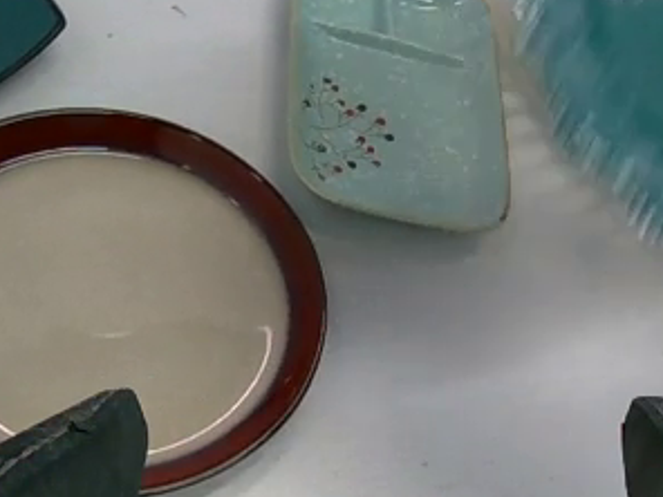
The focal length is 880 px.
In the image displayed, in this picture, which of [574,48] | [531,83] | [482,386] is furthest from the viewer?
[531,83]

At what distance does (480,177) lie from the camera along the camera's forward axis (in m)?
0.521

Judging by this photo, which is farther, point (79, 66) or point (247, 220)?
point (79, 66)

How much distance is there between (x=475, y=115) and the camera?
549 mm

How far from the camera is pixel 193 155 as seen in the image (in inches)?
18.42

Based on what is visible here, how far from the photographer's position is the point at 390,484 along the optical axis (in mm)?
416

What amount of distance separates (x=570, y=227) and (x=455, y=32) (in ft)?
0.489

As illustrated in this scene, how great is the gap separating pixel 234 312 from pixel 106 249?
69 mm

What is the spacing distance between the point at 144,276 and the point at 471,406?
178mm

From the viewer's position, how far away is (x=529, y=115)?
0.586 metres

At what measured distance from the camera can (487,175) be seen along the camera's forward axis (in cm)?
52.1

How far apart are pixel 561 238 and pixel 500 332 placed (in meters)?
0.088

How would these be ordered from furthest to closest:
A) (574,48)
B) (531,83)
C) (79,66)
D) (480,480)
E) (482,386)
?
1. (531,83)
2. (79,66)
3. (482,386)
4. (480,480)
5. (574,48)

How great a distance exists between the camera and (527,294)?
503 millimetres

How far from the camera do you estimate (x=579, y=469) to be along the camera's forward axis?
449 millimetres

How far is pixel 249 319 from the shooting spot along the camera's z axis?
443 mm

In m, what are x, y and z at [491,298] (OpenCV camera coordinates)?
(0.091, 0.029, 0.494)

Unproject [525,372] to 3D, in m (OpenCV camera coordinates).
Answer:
(0.107, 0.068, 0.474)

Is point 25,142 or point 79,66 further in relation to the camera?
point 79,66

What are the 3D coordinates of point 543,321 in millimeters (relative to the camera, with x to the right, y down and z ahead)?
(122, 42, 496)

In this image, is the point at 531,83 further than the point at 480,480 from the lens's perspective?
Yes

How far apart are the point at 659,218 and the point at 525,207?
25.6 centimetres

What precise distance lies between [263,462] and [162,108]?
8.19 inches
